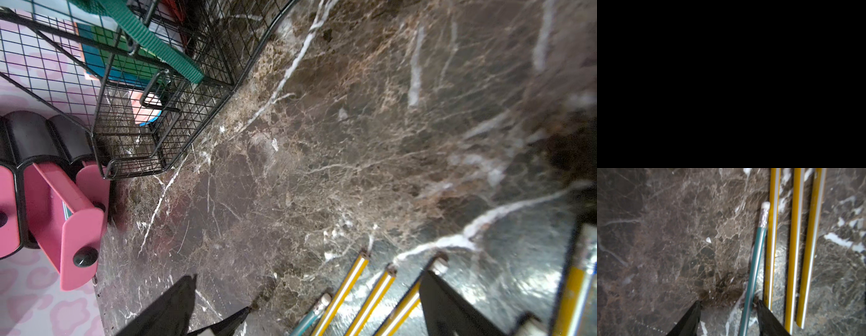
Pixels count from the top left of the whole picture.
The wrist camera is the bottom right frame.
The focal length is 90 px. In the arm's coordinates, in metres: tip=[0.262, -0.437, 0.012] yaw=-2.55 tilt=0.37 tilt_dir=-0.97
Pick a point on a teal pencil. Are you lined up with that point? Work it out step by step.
Teal pencil: pixel (755, 261)
Where the gripper would land: (728, 303)
Error right in the image ≈ 0.025 m
Error up in the image ≈ 0.042 m
Image right, in the arm's axes = (cos(yaw), sin(yaw)) = (cos(-2.55), sin(-2.55)) = (-0.830, -0.558)
Image up, in the arm's axes = (-sin(yaw), cos(yaw)) = (0.558, -0.830)
Move = error right · image right + error up · image up = 0.025 · (-0.830, -0.558) + 0.042 · (0.558, -0.830) = (0.003, -0.049) m
Target = tip + move = (0.262, -0.437) + (0.003, -0.049) = (0.265, -0.486) m
Length of the move = √(0.003² + (-0.049)²) = 0.049 m
Lined up (within 0.02 m)? 0.049 ≥ 0.02, so no
